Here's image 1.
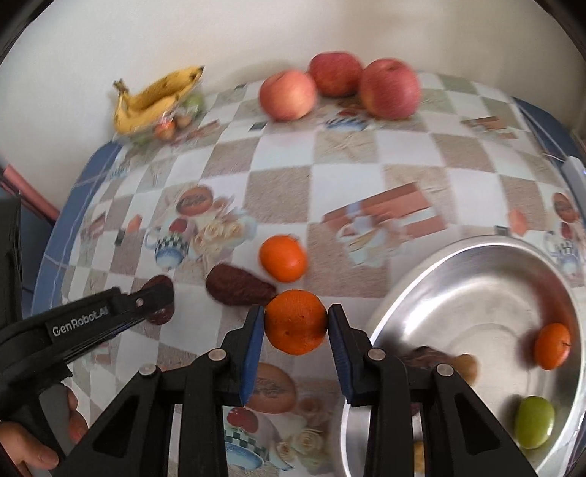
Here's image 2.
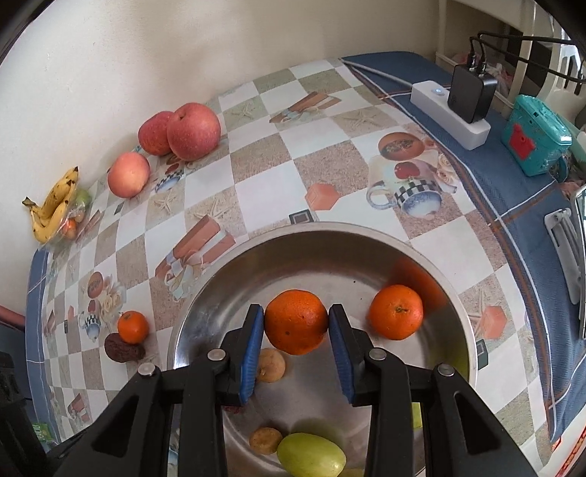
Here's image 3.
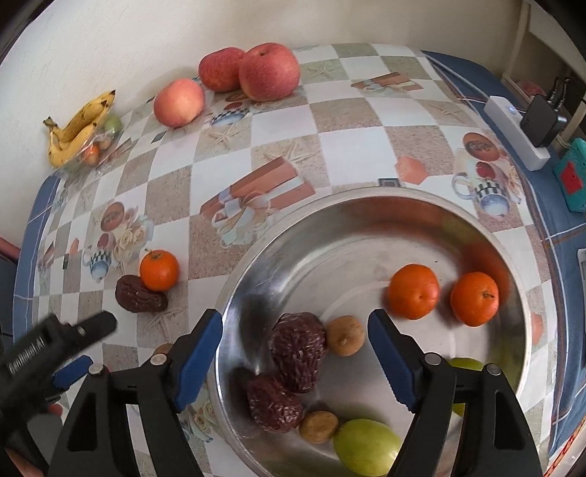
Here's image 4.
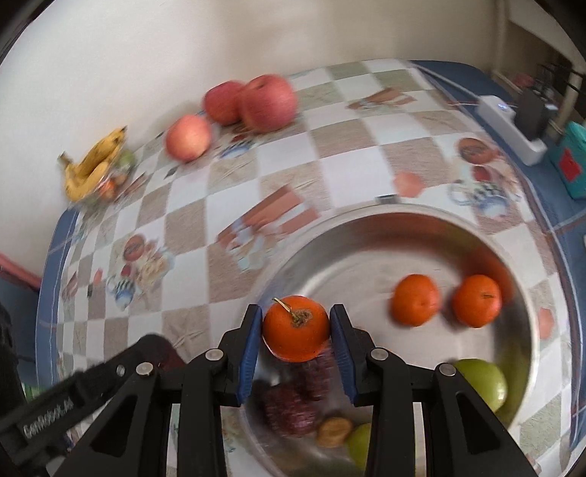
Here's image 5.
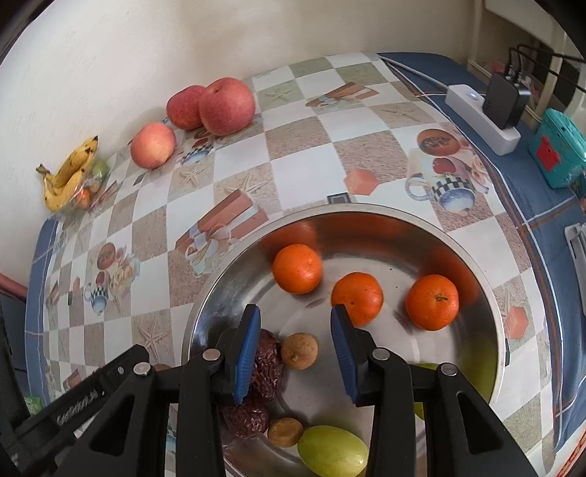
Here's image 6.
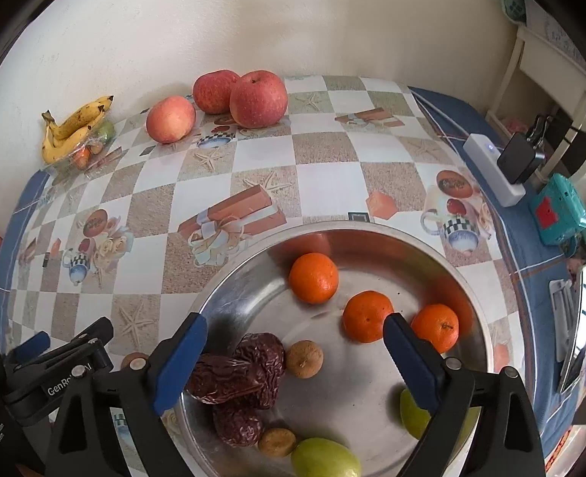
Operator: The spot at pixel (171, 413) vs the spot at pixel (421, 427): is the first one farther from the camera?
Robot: yes
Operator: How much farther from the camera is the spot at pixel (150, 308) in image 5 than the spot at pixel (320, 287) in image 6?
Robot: 5.1 centimetres
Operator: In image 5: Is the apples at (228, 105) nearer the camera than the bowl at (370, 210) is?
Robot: no
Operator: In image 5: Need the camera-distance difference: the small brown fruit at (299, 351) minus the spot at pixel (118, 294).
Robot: about -8.1 centimetres
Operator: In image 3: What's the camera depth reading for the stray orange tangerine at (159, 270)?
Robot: about 15.6 centimetres
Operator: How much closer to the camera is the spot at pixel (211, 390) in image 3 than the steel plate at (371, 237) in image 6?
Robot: 4.7 centimetres
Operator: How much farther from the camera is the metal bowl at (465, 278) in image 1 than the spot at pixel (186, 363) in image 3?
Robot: 6.4 centimetres
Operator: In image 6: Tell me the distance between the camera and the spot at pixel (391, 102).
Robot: about 29.3 centimetres
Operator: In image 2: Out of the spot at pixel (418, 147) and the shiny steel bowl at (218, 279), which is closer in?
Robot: the shiny steel bowl at (218, 279)
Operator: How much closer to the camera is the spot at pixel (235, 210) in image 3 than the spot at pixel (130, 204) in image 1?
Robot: 8.1 centimetres
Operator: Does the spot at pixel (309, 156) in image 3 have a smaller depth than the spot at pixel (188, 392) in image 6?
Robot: no
